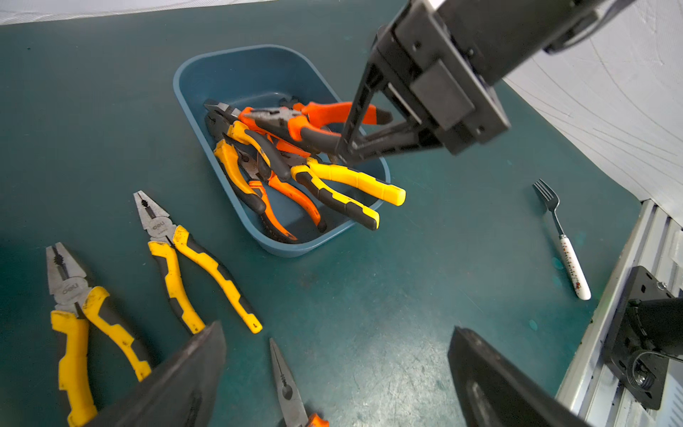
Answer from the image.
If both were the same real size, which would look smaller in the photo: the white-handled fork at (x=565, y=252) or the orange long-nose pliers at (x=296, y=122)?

The white-handled fork.

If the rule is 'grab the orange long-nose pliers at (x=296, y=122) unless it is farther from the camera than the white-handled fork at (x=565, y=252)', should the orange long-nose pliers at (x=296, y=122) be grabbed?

Yes.

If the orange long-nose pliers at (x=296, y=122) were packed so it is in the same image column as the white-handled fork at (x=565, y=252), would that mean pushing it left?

No.

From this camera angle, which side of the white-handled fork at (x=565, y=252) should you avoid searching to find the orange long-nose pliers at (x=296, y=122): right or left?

Right.

